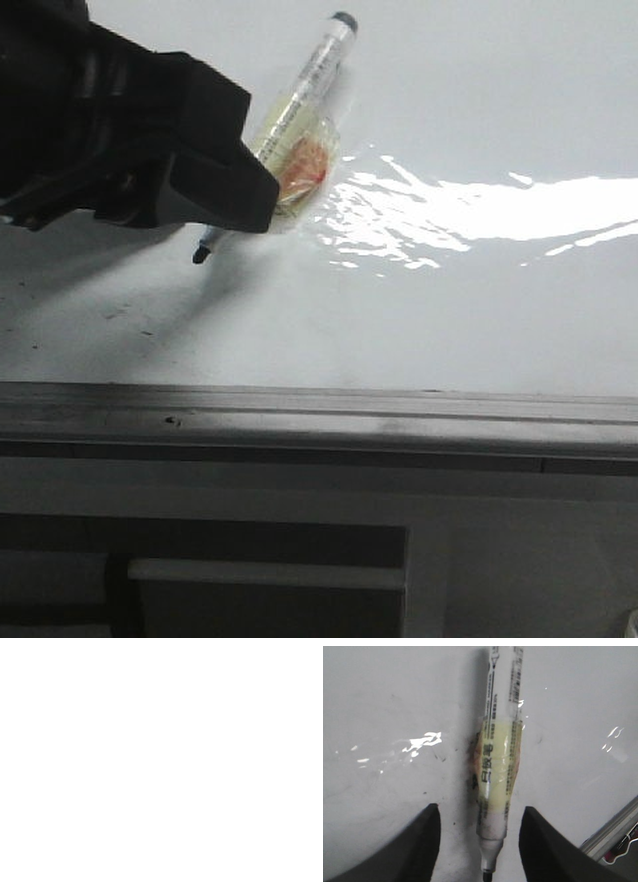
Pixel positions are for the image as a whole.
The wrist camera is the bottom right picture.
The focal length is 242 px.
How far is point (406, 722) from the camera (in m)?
0.116
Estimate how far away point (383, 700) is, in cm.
11.0
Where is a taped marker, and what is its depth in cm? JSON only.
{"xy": [499, 761], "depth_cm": 11.2}
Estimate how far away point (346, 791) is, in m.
0.105
